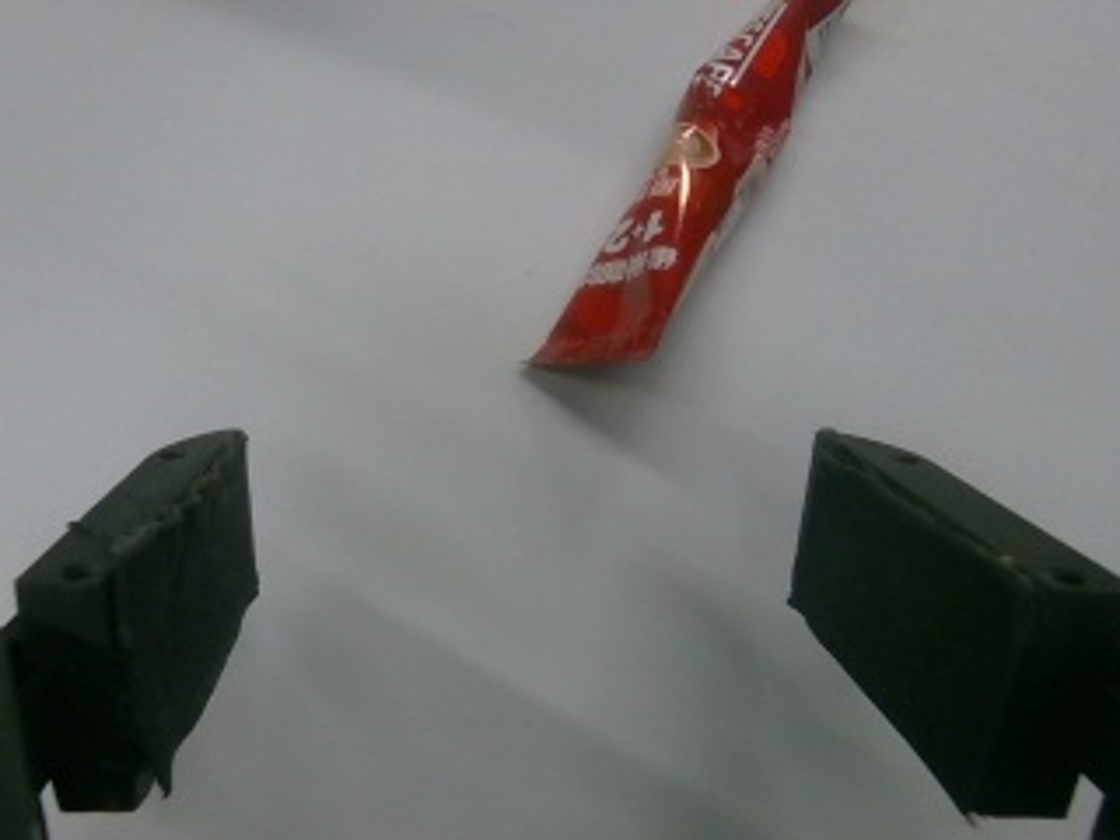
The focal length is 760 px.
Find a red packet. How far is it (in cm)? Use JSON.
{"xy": [729, 131], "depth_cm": 15.1}
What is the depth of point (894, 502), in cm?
7.6
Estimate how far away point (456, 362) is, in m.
0.141
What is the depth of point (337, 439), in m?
0.132
